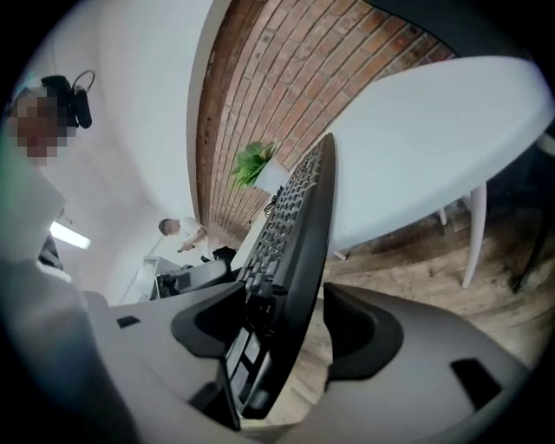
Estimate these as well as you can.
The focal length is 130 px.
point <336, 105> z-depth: 16 inches
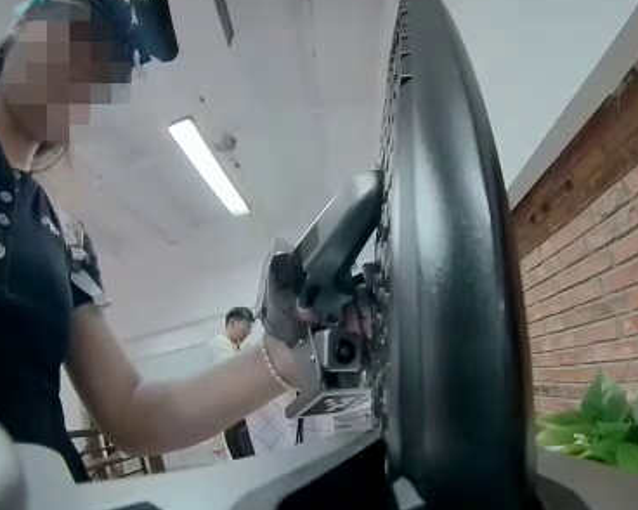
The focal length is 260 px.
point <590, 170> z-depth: 16 inches
